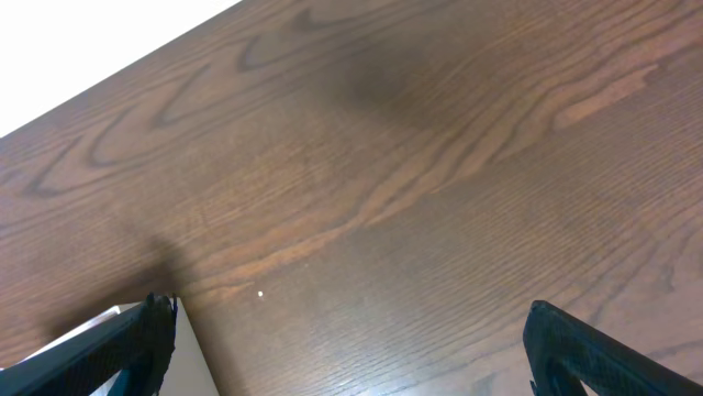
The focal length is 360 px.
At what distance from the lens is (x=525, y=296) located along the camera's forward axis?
1.130ft

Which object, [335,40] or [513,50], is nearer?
[513,50]

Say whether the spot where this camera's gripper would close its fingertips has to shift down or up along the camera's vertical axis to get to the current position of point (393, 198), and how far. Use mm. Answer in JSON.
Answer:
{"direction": "up", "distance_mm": 33}

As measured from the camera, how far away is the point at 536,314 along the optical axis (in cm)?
9.1

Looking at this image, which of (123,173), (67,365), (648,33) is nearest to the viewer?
(67,365)

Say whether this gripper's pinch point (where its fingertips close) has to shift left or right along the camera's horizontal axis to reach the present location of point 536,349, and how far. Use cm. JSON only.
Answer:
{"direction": "right", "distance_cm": 4.8}

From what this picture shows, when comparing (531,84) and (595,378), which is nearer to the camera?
(595,378)

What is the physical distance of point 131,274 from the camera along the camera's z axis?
0.426 m

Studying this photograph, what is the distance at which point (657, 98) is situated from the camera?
1.171 feet

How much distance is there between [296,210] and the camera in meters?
0.403

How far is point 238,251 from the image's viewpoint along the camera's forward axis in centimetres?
40.7

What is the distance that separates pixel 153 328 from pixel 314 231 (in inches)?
12.21

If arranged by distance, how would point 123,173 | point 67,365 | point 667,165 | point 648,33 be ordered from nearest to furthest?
point 67,365
point 667,165
point 648,33
point 123,173

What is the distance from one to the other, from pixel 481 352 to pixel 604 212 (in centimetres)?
18.2

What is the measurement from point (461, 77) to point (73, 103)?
0.521 meters

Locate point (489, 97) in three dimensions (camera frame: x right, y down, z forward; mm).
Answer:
(154, -108, 388)

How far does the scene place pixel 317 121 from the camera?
0.420m

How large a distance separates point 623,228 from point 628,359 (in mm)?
348

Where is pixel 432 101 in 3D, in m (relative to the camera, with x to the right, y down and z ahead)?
(0.094, -0.106, 0.399)

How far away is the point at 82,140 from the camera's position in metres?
0.478

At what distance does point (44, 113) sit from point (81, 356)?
23.42 inches

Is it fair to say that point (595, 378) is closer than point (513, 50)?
Yes

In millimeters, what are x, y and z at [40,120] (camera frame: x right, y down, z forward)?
(-436, -107, 499)

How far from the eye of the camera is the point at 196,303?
0.404 meters

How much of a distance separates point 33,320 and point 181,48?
391 millimetres

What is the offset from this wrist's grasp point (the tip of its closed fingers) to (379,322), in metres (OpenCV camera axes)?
(0.032, 0.094, 0.269)

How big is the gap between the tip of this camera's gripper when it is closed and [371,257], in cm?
28.6
